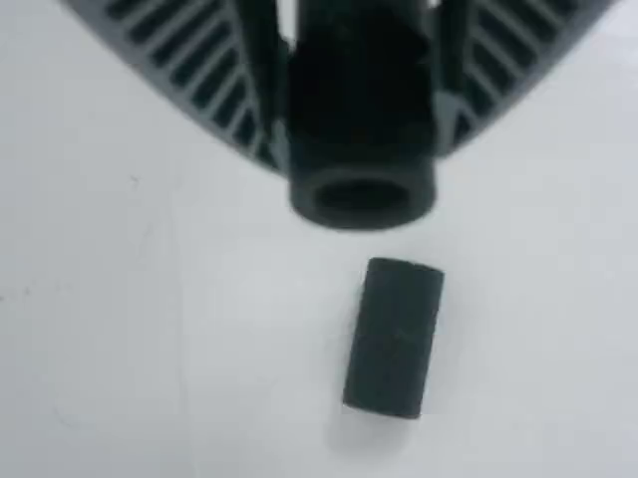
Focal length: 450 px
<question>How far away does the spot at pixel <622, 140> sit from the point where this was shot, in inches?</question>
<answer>approximately 8.0 inches</answer>
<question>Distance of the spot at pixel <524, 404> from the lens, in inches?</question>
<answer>approximately 8.6 inches</answer>
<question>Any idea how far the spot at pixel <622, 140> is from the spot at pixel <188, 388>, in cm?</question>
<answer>approximately 24.6 centimeters</answer>
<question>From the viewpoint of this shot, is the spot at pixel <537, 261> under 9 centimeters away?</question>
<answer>nope</answer>
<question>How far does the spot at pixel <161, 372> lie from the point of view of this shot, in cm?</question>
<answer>approximately 24.9 centimeters</answer>
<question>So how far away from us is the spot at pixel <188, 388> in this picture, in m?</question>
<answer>approximately 0.247 meters</answer>
